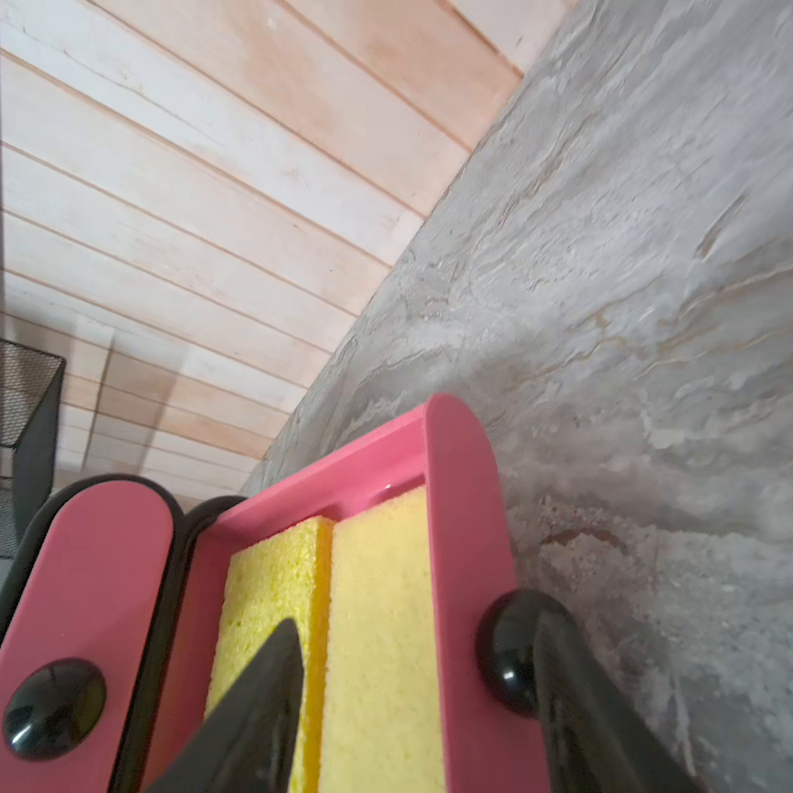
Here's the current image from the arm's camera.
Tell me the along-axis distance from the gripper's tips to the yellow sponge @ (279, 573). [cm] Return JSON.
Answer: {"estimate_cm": 8.7}
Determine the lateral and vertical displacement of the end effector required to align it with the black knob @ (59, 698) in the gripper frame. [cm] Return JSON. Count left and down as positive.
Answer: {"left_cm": 14.0, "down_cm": 8.6}
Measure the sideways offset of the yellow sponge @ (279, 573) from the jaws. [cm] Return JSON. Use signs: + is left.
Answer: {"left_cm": 6.9}
